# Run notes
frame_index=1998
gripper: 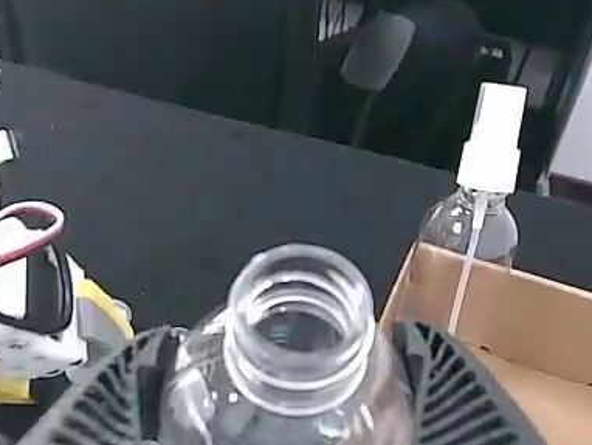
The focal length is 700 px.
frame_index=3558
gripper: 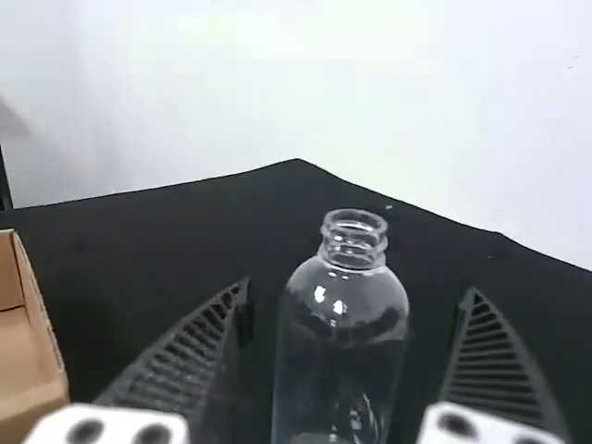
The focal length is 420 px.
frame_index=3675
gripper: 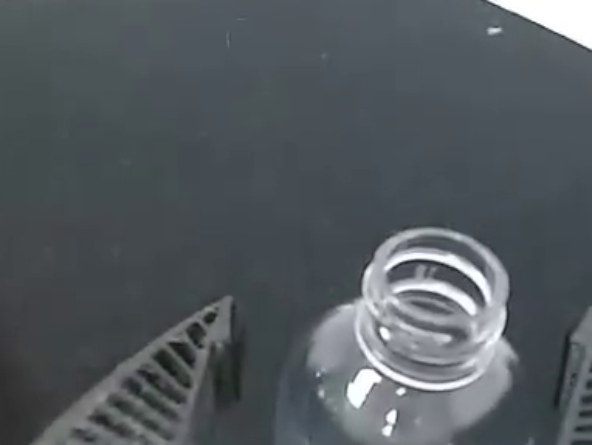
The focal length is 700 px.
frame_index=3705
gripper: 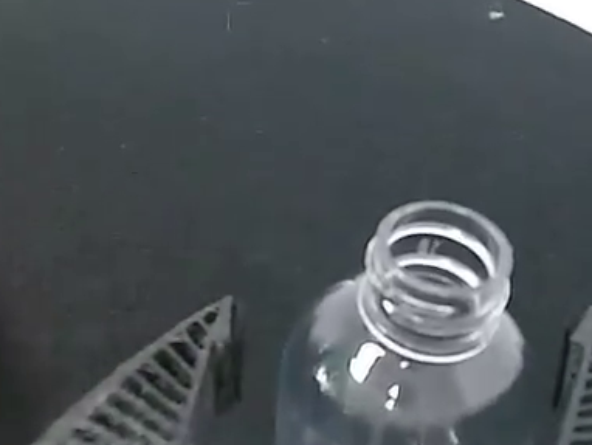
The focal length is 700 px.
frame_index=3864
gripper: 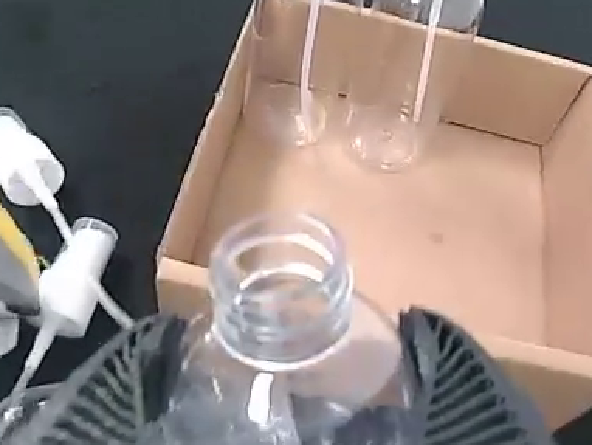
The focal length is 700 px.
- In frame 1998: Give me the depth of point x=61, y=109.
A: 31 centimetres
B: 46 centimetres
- B
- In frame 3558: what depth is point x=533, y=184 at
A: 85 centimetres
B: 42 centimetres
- B
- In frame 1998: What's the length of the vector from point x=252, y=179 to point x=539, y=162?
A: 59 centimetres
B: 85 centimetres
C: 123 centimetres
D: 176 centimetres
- B
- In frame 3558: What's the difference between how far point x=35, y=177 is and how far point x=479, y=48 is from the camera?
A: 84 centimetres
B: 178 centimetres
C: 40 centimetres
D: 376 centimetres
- A
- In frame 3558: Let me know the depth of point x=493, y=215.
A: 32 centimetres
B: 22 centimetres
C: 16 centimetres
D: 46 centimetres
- D
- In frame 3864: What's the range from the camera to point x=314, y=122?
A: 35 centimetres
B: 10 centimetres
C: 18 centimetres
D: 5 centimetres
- A
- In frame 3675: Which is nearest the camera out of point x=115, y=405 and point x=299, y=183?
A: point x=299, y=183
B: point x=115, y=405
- B
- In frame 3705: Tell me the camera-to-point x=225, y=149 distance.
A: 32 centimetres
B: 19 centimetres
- A
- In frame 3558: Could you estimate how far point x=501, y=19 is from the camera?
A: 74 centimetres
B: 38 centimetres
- B
